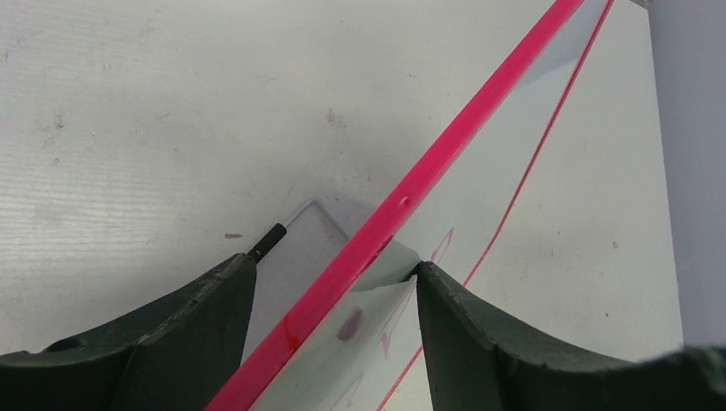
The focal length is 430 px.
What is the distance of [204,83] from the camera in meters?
0.302

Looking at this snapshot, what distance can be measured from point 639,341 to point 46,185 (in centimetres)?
70.9

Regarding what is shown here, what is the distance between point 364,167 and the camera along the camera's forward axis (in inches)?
14.62

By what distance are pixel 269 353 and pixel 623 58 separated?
30.16 inches

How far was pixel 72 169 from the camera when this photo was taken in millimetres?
250

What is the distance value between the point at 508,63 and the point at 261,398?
10.7 centimetres

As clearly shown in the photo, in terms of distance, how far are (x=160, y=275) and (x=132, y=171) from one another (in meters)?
0.069

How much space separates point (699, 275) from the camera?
70.3 cm

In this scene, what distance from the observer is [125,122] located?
0.270m

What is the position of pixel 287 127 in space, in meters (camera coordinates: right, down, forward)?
(-0.059, -0.060, 0.335)

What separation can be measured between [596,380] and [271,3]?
0.359 m

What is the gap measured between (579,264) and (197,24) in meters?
0.499

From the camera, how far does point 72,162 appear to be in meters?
0.251

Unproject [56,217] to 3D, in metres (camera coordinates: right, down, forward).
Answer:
(-0.179, 0.007, 0.242)

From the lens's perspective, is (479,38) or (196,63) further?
(479,38)

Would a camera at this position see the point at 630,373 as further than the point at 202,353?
No

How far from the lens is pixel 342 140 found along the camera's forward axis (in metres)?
0.362

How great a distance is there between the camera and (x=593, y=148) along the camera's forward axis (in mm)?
592

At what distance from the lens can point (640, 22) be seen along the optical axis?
722 millimetres

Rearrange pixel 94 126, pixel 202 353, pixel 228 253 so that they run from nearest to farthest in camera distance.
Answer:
pixel 202 353 < pixel 94 126 < pixel 228 253

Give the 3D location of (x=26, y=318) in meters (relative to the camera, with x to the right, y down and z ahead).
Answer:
(-0.188, 0.063, 0.228)

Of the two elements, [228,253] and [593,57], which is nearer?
[228,253]

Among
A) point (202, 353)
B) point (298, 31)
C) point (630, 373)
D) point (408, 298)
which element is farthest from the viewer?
point (298, 31)
